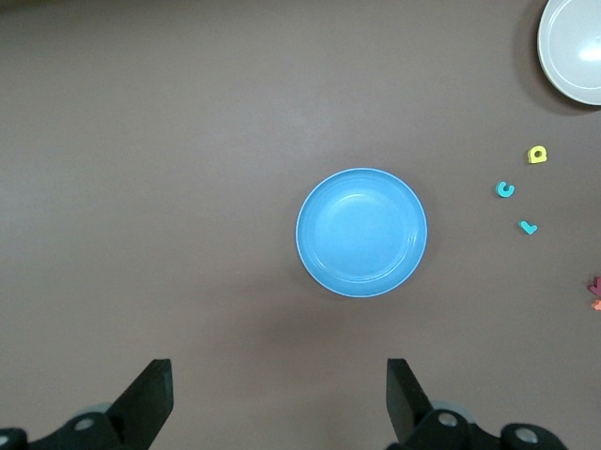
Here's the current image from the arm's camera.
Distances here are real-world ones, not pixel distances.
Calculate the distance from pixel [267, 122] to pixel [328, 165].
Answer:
Around 0.114 metres.
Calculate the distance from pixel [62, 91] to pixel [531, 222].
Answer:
Around 0.754 metres.
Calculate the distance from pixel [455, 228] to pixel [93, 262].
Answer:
Around 0.580 metres.
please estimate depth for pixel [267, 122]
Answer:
0.553 metres from the camera.
